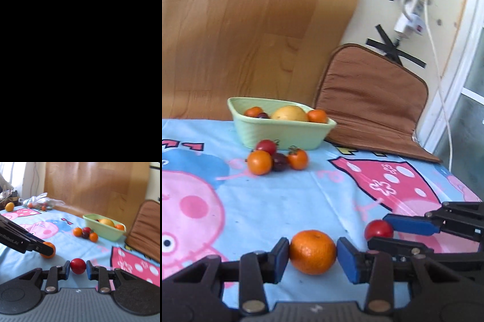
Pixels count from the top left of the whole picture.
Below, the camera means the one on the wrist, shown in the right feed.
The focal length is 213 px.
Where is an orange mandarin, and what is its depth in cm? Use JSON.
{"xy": [313, 255], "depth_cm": 13.9}
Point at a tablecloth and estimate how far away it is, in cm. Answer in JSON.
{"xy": [259, 202], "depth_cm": 22.2}
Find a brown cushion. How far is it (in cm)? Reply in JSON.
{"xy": [371, 100], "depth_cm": 52.6}
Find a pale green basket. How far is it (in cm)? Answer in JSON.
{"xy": [282, 134], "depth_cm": 30.9}
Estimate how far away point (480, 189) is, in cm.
51.3
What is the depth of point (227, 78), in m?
0.388
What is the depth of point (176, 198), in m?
0.189
